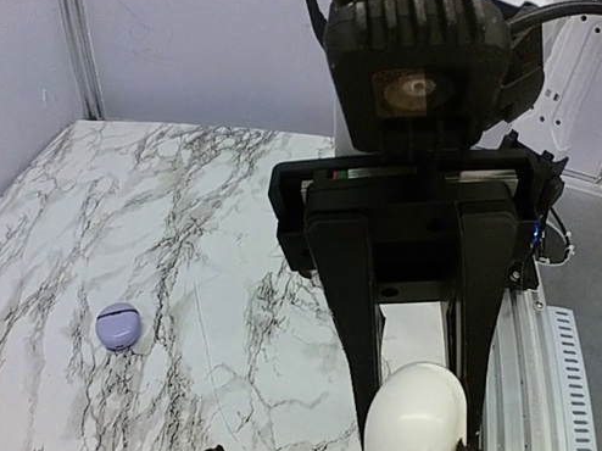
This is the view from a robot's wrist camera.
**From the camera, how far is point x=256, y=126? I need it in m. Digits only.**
0.747

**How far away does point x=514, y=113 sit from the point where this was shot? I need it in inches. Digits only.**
8.5

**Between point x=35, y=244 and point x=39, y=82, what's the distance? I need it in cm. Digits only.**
33.0

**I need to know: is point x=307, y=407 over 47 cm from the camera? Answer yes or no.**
no

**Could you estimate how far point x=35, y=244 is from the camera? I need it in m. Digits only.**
0.485

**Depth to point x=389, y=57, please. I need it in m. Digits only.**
0.070

